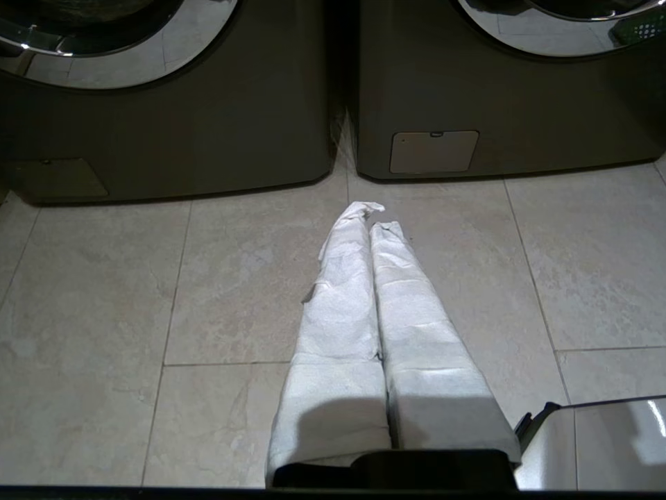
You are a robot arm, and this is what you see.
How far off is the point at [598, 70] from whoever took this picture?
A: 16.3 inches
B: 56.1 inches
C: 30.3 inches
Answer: C
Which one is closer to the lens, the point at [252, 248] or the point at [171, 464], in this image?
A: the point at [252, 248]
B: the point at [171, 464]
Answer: B
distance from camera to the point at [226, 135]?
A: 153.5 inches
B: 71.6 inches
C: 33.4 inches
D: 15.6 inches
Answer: C
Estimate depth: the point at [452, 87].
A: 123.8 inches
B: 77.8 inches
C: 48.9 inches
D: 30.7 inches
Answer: D
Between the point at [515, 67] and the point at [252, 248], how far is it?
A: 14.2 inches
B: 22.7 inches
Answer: B
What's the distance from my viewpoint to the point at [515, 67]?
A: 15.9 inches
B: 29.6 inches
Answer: B
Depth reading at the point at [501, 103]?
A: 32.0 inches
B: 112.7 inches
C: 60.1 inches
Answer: A
